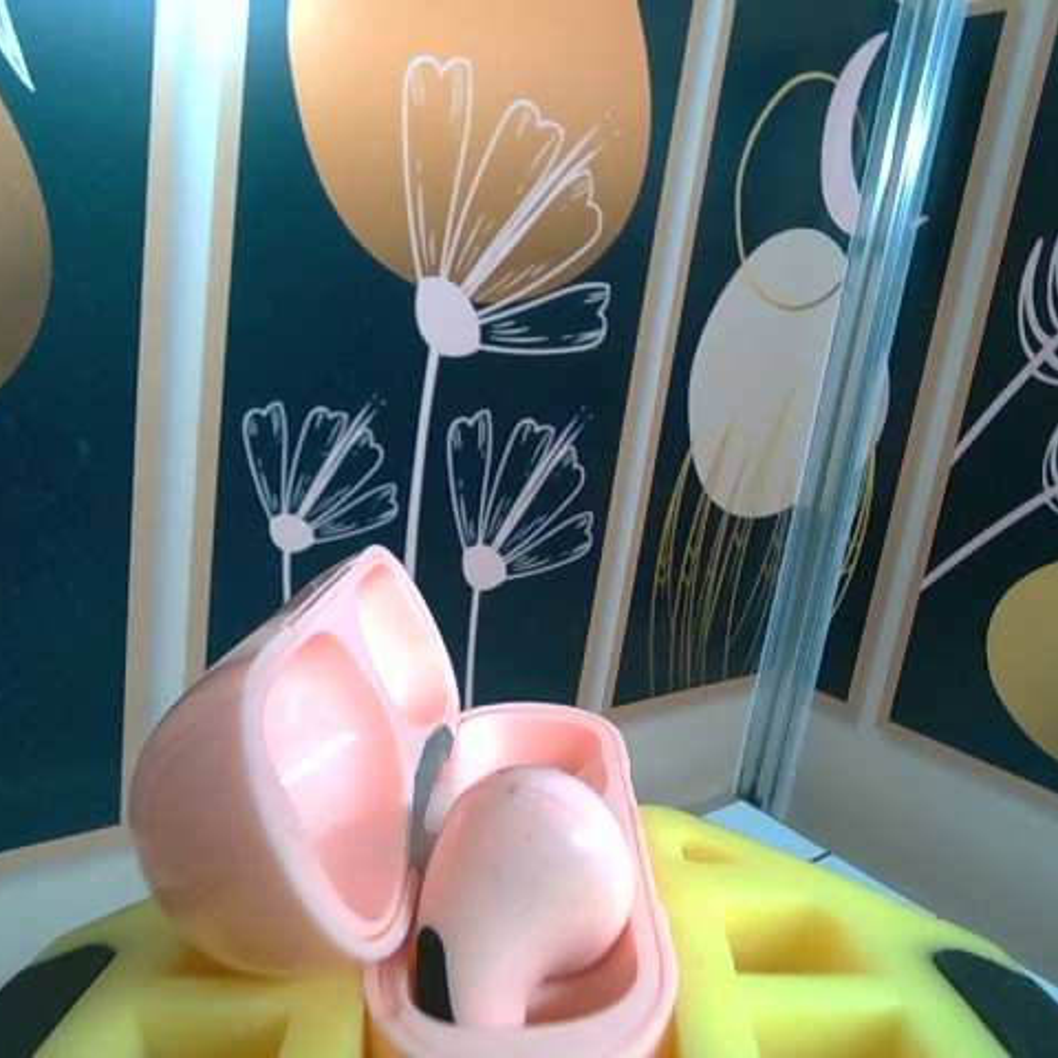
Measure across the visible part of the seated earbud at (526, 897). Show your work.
Physical size: about 1.6 cm
Edges: (419, 897), (633, 897)
Apparent size = 633 - 419 = 214 px
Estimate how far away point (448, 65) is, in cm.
48.9
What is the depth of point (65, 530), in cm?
42.5
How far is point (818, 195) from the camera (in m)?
0.729
